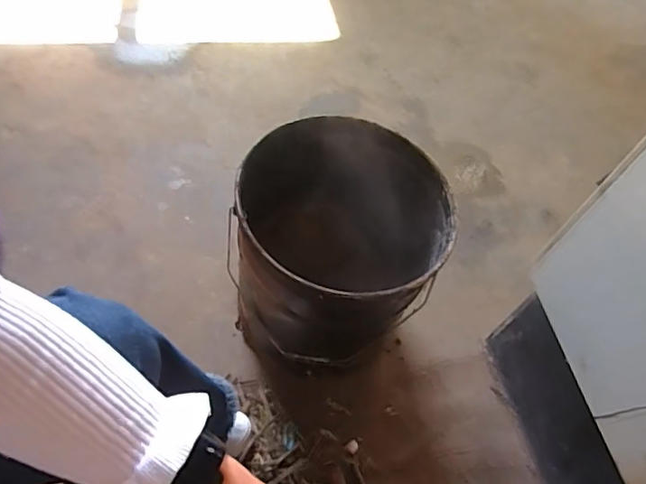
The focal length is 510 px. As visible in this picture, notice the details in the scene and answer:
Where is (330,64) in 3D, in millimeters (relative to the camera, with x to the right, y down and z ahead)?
(21, -499, 1441)

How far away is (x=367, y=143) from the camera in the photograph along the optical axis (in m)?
0.77

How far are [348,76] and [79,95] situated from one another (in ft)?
2.25

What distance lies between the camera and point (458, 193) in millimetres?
1321

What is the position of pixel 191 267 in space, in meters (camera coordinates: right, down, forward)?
(-0.259, 0.051, 1.011)

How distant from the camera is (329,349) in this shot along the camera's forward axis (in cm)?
79.0

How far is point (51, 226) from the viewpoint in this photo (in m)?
1.04

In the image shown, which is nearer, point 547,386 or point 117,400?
point 117,400

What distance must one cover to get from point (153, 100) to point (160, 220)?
0.37 metres

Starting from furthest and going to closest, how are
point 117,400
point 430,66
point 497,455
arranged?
point 430,66 > point 497,455 > point 117,400

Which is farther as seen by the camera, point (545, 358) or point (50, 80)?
point (50, 80)

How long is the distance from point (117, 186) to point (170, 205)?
12.6 centimetres

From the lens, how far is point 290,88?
1.33 m

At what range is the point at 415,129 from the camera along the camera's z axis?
4.347 ft

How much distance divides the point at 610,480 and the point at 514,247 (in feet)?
1.71

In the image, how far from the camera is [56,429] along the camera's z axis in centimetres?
29.9

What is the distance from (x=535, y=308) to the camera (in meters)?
0.82

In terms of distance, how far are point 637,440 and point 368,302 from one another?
1.152 ft

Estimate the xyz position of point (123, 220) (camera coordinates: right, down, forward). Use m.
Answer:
(-0.409, -0.044, 1.055)

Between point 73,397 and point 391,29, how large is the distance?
58.52 inches

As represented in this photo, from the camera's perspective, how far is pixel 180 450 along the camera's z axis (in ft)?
0.99

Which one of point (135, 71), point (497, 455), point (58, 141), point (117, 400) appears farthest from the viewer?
point (135, 71)
